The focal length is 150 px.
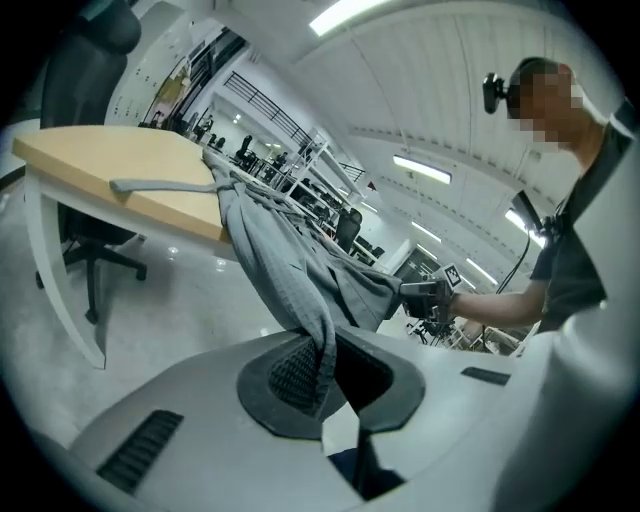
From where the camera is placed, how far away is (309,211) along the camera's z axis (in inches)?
132.49

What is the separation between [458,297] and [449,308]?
0.044m

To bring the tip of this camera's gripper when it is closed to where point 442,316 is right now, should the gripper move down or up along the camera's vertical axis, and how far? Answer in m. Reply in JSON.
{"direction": "down", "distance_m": 0.108}

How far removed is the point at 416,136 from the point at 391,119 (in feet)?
1.724

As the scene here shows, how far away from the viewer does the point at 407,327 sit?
10.574ft

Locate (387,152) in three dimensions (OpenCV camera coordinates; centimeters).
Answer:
(147.5, -236.7, 296.3)

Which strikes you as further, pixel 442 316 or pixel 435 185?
pixel 435 185

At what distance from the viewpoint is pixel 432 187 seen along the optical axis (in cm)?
290.2

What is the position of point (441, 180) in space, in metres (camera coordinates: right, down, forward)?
(1.958, -1.235, 1.993)

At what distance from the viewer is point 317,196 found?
316.5 cm

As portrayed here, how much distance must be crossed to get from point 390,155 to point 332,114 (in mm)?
1631

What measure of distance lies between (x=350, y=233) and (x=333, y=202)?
1998 millimetres

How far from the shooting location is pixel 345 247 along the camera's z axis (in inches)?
82.17

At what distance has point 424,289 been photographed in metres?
0.338

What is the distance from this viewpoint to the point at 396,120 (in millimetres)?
1922

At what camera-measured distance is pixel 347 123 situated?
2.913 metres

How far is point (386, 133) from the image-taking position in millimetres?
2412

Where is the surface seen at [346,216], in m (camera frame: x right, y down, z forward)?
(0.320, -0.535, 2.073)

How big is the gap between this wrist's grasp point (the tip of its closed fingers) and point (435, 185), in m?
3.969

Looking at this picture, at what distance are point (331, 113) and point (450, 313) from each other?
13.363 feet
